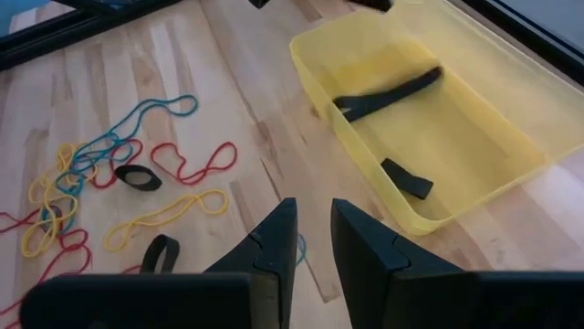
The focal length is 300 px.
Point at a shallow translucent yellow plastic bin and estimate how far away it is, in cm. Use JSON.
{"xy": [479, 131], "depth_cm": 32.0}
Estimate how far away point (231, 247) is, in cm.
30.0
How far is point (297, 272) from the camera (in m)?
0.278
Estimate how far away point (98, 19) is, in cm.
52.9
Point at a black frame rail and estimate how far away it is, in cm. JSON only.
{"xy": [96, 16], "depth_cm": 53.1}
